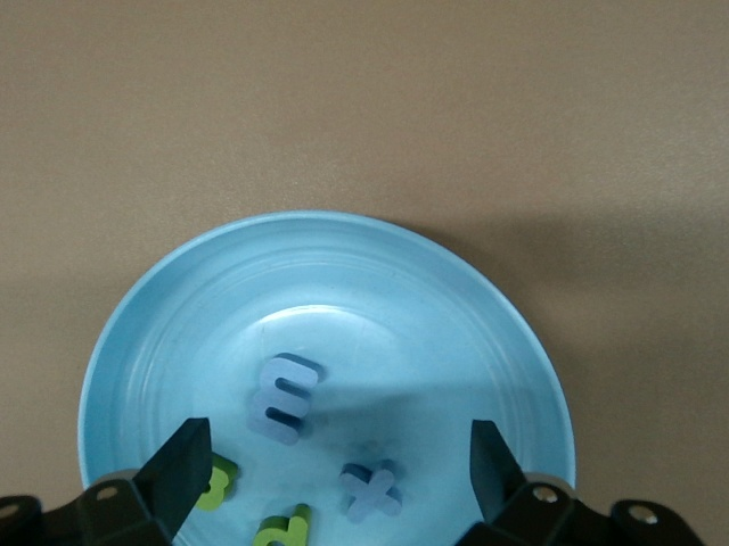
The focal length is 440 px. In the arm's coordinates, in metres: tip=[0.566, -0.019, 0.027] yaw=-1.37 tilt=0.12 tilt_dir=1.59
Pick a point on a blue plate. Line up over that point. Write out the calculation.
Blue plate: at (422, 347)
Where the gripper would land: (351, 416)
Gap right in the picture ≈ 0.031 m
Gap up in the picture ≈ 0.030 m
Picture right, in the arm's axes = (cos(yaw), sin(yaw)) = (cos(-1.37), sin(-1.37)) = (0.199, -0.980)
Picture up, in the arm's axes = (-sin(yaw), cos(yaw)) = (0.980, 0.199)
Move = gap right * picture right + gap up * picture up = 0.031 * (0.199, -0.980) + 0.030 * (0.980, 0.199) = (0.036, -0.024) m
Goal = tip + move = (0.566, -0.019) + (0.036, -0.024) = (0.602, -0.043) m
Length of the move = sqrt(0.036^2 + (-0.024)^2) = 0.043 m
Already lined up (within 0.02 m)? 0.043 >= 0.02, so no
